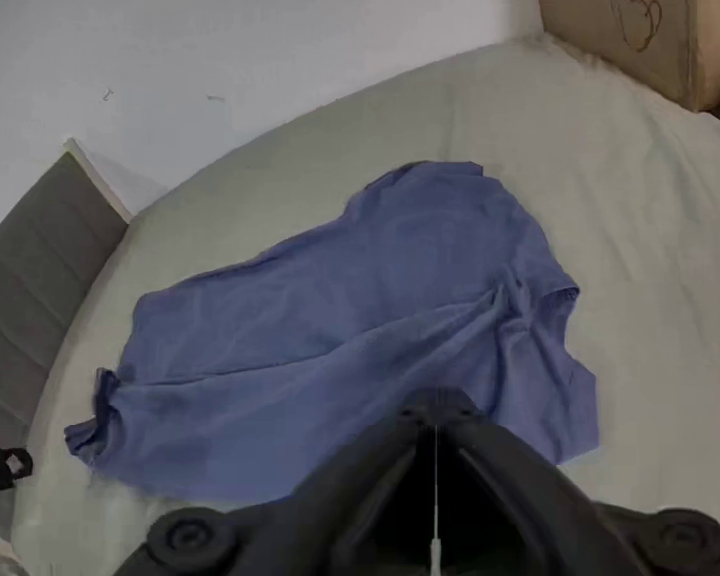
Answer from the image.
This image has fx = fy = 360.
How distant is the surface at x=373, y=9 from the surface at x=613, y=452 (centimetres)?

96.3 cm

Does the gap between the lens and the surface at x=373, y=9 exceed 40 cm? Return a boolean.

True

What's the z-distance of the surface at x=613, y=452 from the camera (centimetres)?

16.9 cm

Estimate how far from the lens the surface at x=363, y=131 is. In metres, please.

0.630 m

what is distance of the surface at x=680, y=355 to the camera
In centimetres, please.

17.4 cm

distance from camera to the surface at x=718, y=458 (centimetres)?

12.4 cm

